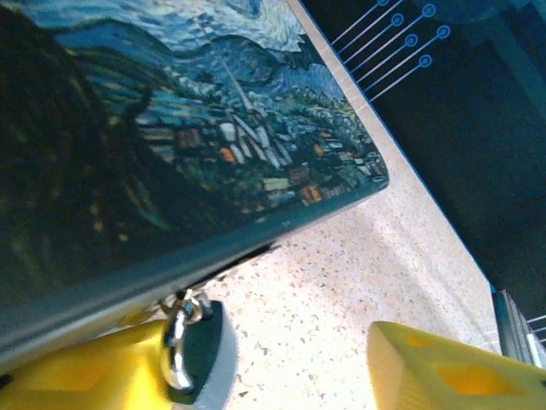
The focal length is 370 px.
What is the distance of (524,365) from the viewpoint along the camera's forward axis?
69mm

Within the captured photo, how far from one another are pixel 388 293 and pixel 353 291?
4.9 cm

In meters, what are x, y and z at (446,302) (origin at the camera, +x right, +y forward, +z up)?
(0.163, 0.347, -0.092)

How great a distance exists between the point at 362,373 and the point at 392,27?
0.521m

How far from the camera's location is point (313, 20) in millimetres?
593

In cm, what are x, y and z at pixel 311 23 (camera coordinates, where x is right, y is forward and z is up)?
(5.5, 52.4, 25.8)

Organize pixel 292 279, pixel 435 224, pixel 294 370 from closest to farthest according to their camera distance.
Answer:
pixel 294 370, pixel 292 279, pixel 435 224

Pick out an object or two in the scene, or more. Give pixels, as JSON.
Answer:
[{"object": "box", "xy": [155, 119]}]

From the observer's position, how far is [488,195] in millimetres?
559

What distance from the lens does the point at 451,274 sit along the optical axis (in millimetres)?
407

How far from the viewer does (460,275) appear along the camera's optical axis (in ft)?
1.419

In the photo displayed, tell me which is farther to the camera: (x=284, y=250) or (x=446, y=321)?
(x=446, y=321)

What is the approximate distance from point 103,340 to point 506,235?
62.6 centimetres

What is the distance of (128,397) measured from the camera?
67 millimetres

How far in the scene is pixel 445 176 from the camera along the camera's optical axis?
0.578m

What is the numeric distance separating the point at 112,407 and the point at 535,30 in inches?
24.27

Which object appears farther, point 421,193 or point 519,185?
point 519,185

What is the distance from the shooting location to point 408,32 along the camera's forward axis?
54.3cm
